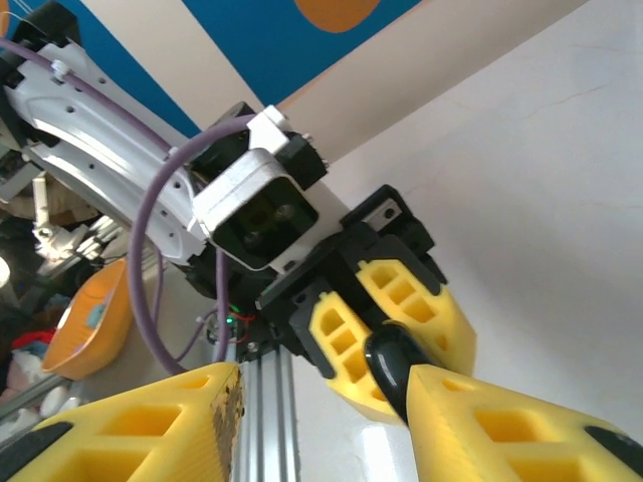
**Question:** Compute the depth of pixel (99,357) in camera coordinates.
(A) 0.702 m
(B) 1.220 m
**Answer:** (A) 0.702 m

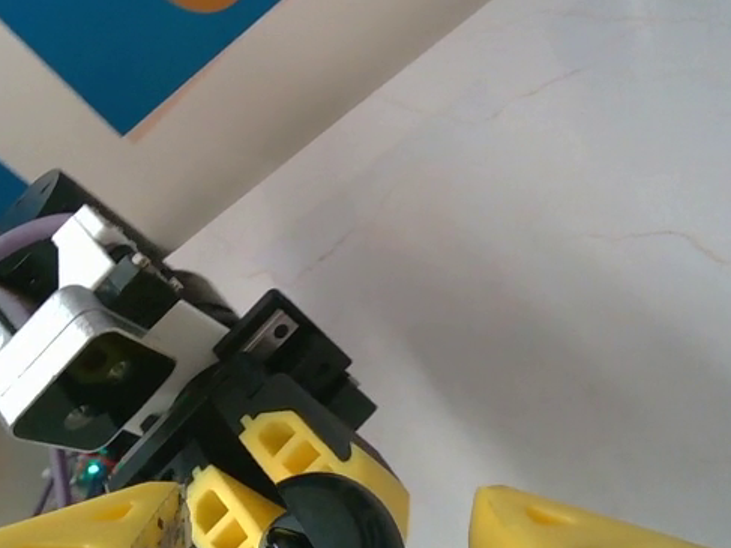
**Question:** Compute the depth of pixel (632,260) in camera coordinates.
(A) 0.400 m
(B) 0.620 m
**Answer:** (A) 0.400 m

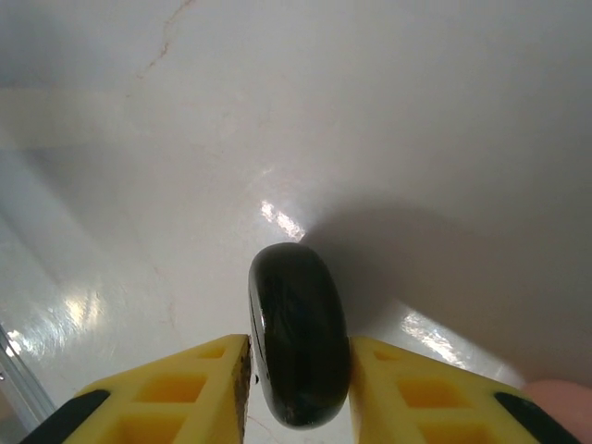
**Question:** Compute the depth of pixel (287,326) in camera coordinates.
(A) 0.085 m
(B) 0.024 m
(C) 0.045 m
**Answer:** (A) 0.085 m

